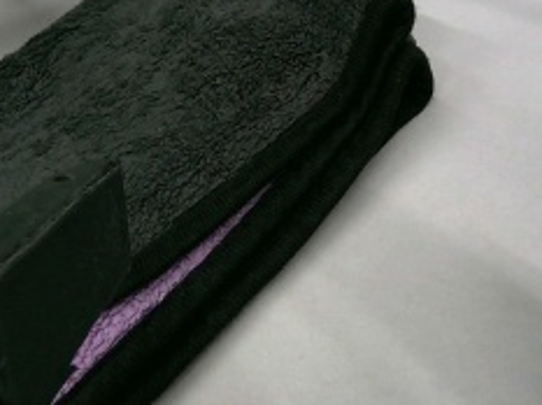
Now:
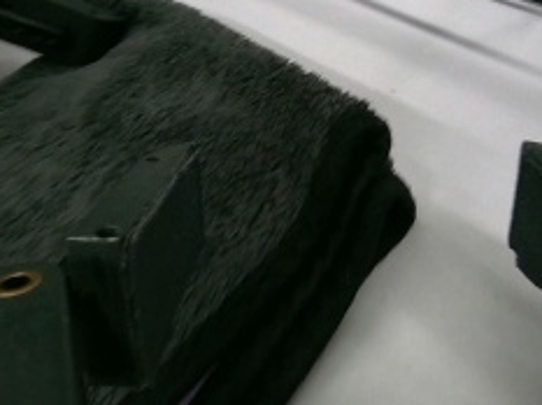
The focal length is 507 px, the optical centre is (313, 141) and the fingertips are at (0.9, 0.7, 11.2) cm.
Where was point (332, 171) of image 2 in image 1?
[366, 44]
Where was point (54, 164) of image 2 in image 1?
[139, 54]
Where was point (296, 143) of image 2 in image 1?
[338, 27]
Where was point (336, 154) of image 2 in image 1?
[371, 25]
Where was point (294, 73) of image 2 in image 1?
out of view
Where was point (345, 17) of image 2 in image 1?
out of view
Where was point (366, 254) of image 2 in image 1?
[395, 103]
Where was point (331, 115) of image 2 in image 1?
out of view
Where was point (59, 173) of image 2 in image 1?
[142, 60]
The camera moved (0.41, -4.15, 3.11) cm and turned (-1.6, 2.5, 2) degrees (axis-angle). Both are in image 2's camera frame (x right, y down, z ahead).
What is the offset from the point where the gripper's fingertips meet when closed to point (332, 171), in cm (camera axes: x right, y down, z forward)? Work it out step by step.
Same point in image 1: (366, 44)
Lens distortion: small
With the camera's turn undone = (366, 44) rotated by (1.6, -2.5, -2) degrees = (340, 28)
Shift in y = 28 - 171 = -143 px
Pixels from centre = 28 - 141 = -113 px
Depth = (focal length * move down - pixels from centre * move ahead) / shift = (507 * (-4.15) - (-113) * 3.11) / (-143) = (-2104.05 - (-351.43)) / (-143) = -1752.62 / (-143) = 12.3 cm
Right of the camera = (x - centre x) * depth / focal length = (332 - 313) * 12.3 / 507 = 0.5 cm
Down from the camera = (y - centre y) * depth / focal length = (171 - 141) * 12.3 / 507 = 0.7 cm
From the fingertips = (right, down, depth) - fingertips = (0.5, 0.7, 12.3) - (0.9, 0.7, 11.2) = (-0.4, 0.0, 1.1) cm
Between the fingers? maybe
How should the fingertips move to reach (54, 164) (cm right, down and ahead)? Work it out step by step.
Same point in image 1: (139, 54)
Lens distortion: small
With the camera's turn undone = (139, 54) rotated by (1.6, -2.5, -2) degrees = (110, 44)
Shift in y = 44 - 164 = -120 px
Pixels from centre = 44 - 141 = -97 px
Depth = (focal length * move down - pixels from centre * move ahead) / shift = (507 * (-4.15) - (-97) * 3.11) / (-120) = (-2104.05 - (-301.67)) / (-120) = -1802.38 / (-120) = 15.0 cm
Right of the camera = (x - centre x) * depth / focal length = (54 - 313) * 15.0 / 507 = -7.7 cm
Down from the camera = (y - centre y) * depth / focal length = (164 - 141) * 15.0 / 507 = 0.7 cm
From the fingertips = (right, down, depth) - fingertips = (-7.7, 0.7, 15.0) - (0.9, 0.7, 11.2) = (-8.6, 0.0, 3.8) cm
Between the fingers? no
